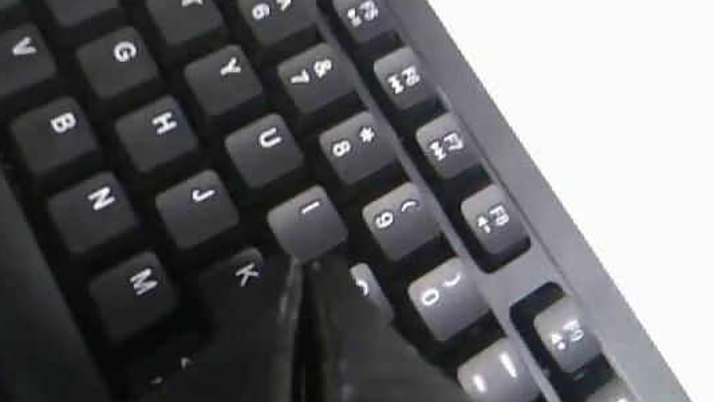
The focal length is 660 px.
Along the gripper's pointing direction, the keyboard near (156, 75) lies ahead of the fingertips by 1.8 in.
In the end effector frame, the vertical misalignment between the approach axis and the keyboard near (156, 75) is 1.5 in up.
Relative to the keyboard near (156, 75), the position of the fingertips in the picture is lower.
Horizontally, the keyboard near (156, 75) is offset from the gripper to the left.
